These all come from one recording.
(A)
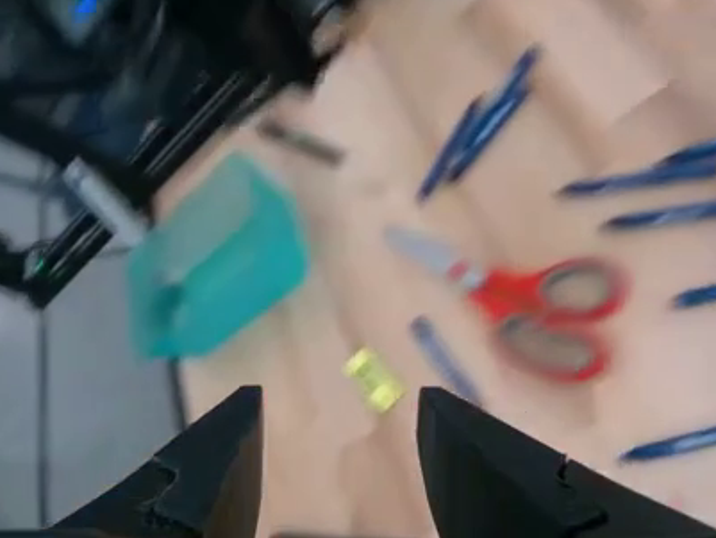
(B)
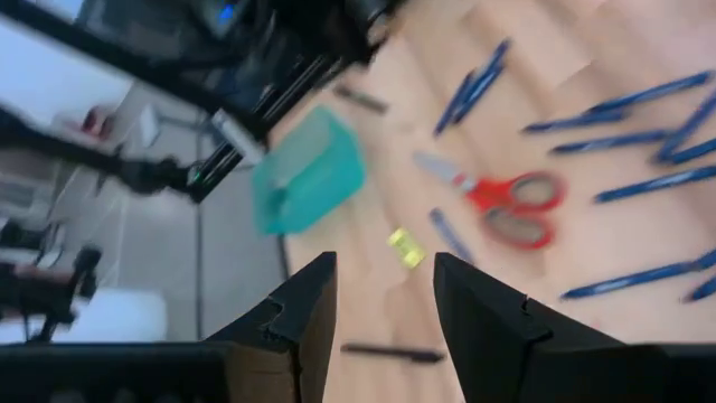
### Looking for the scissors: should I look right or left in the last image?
right

